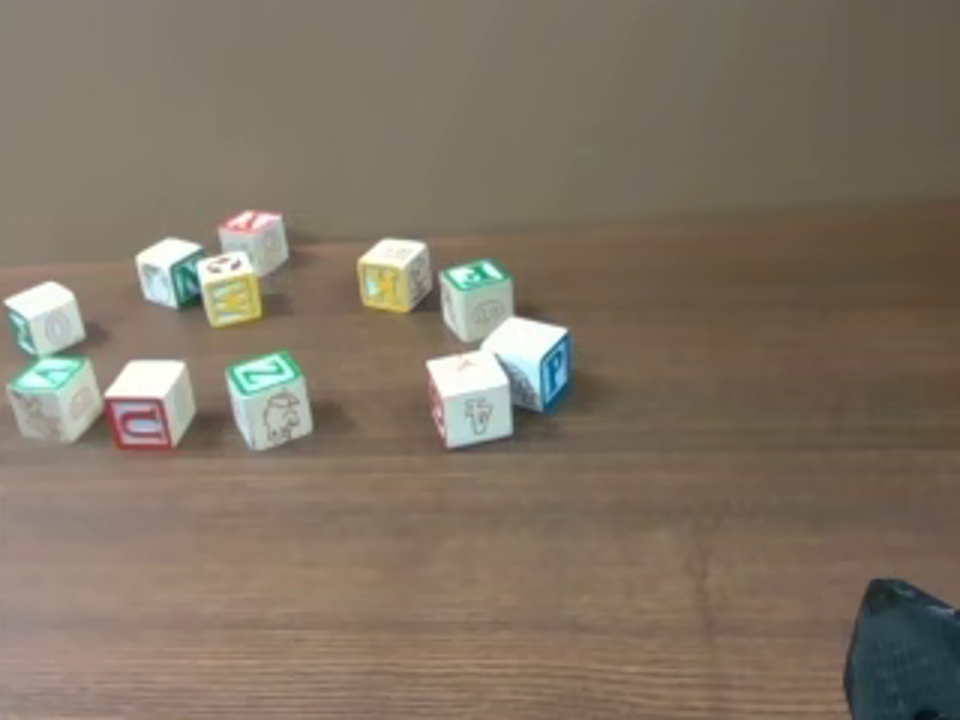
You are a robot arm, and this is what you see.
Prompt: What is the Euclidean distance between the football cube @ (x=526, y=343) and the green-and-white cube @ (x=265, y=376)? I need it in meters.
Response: 0.119 meters.

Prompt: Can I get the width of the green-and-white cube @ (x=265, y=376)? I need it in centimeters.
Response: 3.3 centimeters.

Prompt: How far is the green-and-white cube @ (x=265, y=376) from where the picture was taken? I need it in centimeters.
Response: 44.3 centimeters.

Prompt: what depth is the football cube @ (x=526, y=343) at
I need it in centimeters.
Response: 44.0 centimeters.

